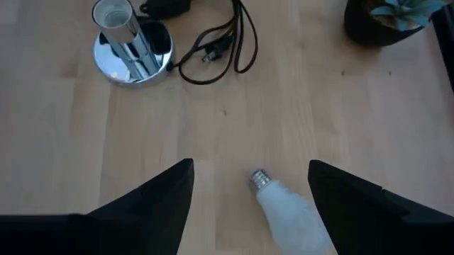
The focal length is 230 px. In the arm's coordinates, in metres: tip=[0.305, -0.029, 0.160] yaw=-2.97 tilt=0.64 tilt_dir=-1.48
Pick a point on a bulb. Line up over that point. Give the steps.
Bulb: pixel (296, 227)
Spot straight below the gripper: (228, 183)
Error right in the picture ≈ 0.061 m
Error up in the picture ≈ -0.042 m
Picture right, in the arm's axes = (cos(yaw), sin(yaw)) = (cos(-2.97), sin(-2.97)) = (-0.985, -0.171)
Picture up, in the arm's axes = (-sin(yaw), cos(yaw)) = (0.171, -0.985)
Move = error right × picture right + error up × picture up = 0.061 × (-0.985, -0.171) + (-0.042) × (0.171, -0.985) = (-0.067, 0.031) m
Goal = tip + move = (0.305, -0.029) + (-0.067, 0.031) = (0.238, 0.002) m
Length of the move = √((-0.067)² + 0.031²) = 0.074 m
Lined up before moving (within 0.02 m)? 0.074 ≥ 0.02, so no
